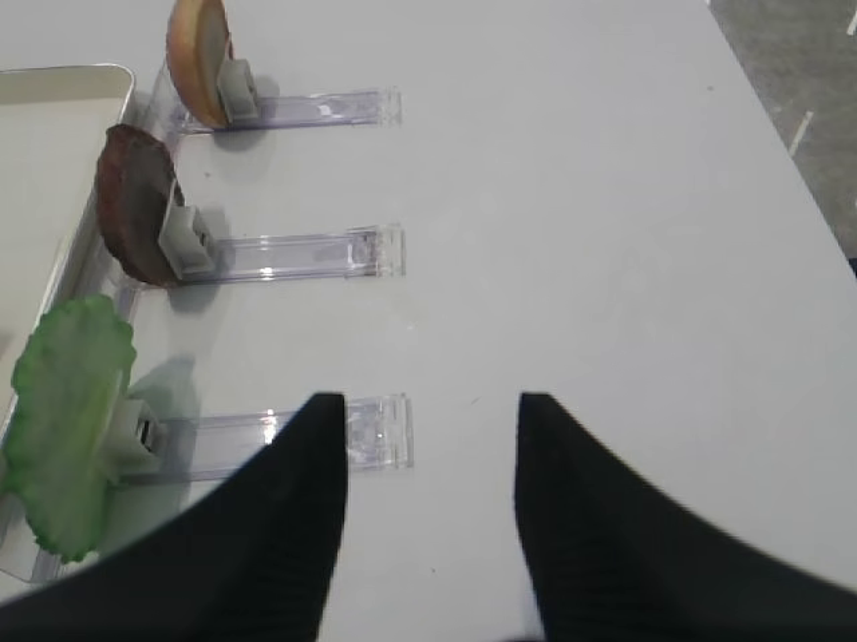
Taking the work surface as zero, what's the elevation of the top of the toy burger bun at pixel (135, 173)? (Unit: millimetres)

about 96 mm

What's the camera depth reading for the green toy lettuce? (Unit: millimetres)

about 280 mm

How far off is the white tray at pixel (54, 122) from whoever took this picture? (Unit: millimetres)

about 512 mm

